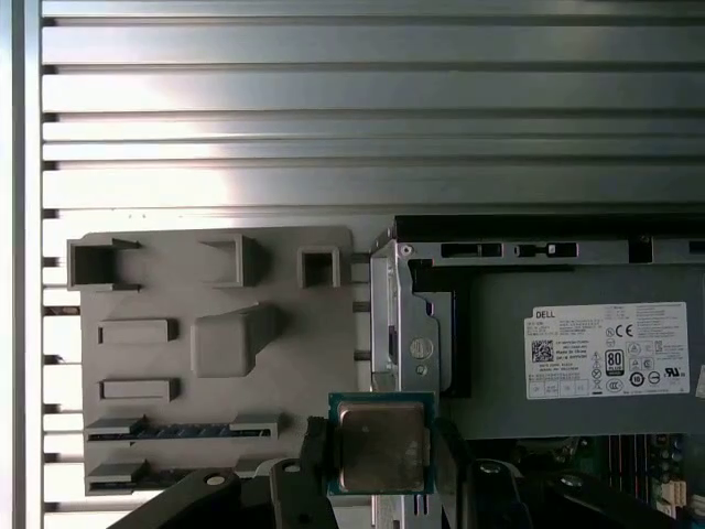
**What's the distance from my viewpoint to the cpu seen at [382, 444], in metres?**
0.151 metres

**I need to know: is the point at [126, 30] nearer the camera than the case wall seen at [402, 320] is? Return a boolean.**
False

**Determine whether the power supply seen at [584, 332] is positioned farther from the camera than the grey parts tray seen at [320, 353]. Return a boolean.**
False

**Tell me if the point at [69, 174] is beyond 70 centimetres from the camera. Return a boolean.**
False

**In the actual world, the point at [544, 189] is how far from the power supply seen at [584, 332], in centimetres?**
19.5 centimetres

